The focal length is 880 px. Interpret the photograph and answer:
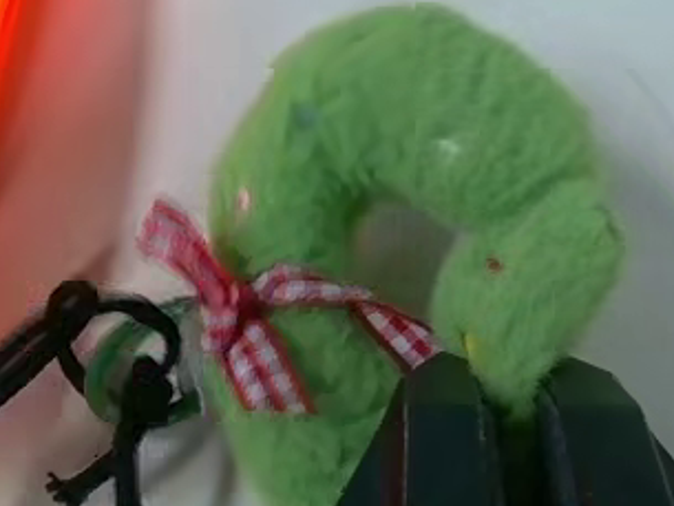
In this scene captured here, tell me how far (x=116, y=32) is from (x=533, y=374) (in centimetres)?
12.5

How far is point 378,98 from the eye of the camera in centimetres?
10.1

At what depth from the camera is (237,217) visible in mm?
106

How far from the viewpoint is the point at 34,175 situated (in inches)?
6.20

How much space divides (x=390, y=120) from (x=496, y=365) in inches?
1.30

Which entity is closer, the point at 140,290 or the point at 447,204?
the point at 447,204

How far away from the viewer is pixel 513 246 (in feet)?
0.292

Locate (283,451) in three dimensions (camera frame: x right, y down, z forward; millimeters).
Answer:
(-6, 22, 96)

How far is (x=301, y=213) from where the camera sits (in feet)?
0.342

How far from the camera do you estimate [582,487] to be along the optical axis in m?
0.066

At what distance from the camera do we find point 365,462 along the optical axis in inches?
2.82

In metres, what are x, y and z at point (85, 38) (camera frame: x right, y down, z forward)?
(-0.049, -0.041, 0.177)

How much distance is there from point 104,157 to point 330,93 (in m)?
0.066

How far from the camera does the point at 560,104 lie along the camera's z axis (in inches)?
3.80

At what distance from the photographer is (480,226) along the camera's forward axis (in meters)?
0.095

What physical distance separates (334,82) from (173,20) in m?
0.081

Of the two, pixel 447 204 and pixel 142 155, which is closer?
pixel 447 204

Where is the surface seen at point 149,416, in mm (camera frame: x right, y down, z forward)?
(-25, 22, 115)

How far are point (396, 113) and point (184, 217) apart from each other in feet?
0.099

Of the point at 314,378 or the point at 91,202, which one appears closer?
the point at 314,378
